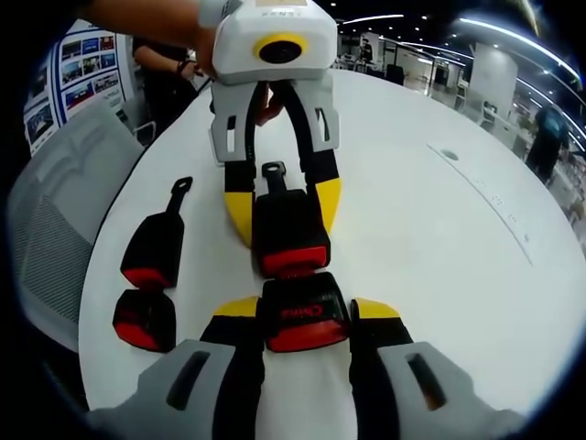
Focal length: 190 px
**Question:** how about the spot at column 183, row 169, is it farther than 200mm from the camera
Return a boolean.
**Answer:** True

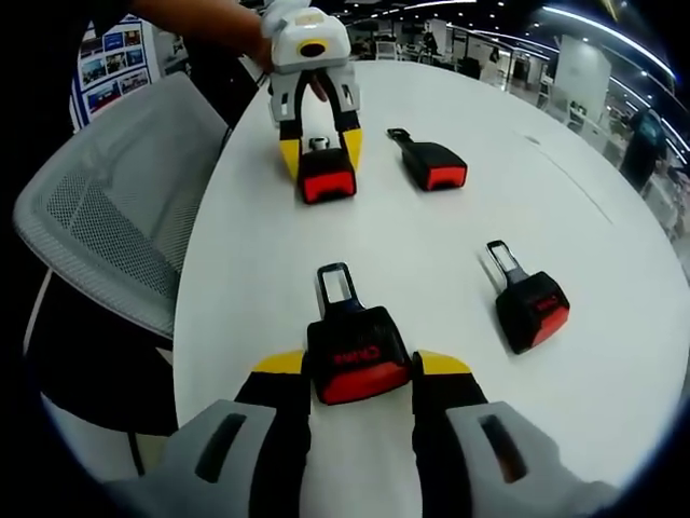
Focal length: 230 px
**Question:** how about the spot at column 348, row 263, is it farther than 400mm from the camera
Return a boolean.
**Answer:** False

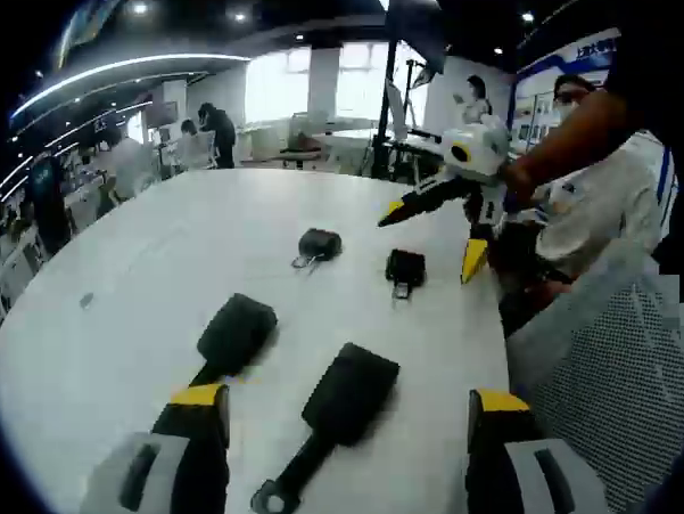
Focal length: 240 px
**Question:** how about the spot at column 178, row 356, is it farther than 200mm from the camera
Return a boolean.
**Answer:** False

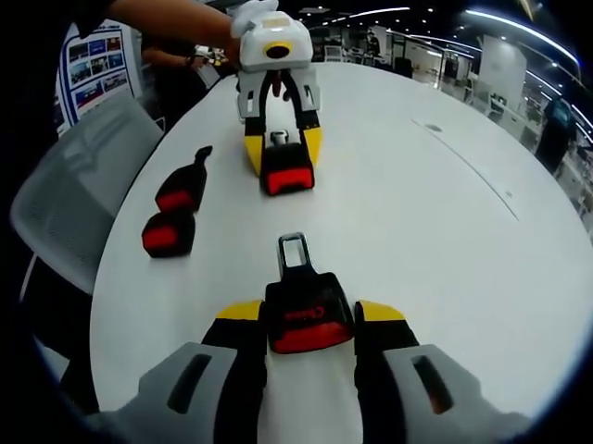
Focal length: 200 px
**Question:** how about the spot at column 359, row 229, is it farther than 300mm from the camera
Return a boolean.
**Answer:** False

